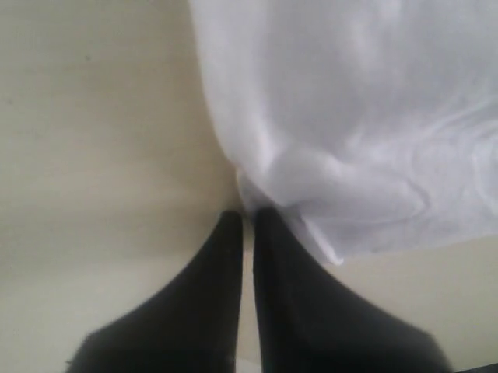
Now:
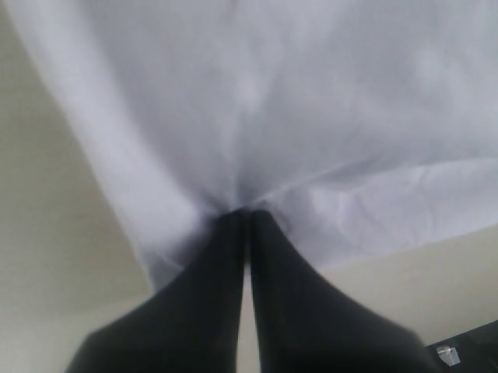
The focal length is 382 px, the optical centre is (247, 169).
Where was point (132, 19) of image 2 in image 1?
out of view
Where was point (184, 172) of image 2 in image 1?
[293, 129]
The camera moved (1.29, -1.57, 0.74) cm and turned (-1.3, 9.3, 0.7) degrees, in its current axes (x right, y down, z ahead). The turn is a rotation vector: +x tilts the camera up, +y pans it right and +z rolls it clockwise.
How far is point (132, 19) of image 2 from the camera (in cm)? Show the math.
In image 1: out of view, so can't triangulate
Depth ≈ 7.8 cm
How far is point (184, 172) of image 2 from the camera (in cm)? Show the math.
In image 1: (293, 129)
Lens distortion: small
With the camera's turn undone = (293, 129) rotated by (1.3, -9.3, -0.7) degrees = (230, 120)
Disparity in y = 120 - 172 = -52 px
Pixels from centre = 120 - 169 = -49 px
Depth = (focal length * move down - pixels from centre * move ahead) / disparity = (382 * (-1.57) - (-49) * 0.74) / (-52) = (-599.74 - (-36.26)) / (-52) = -563.48 / (-52) = 10.8 cm
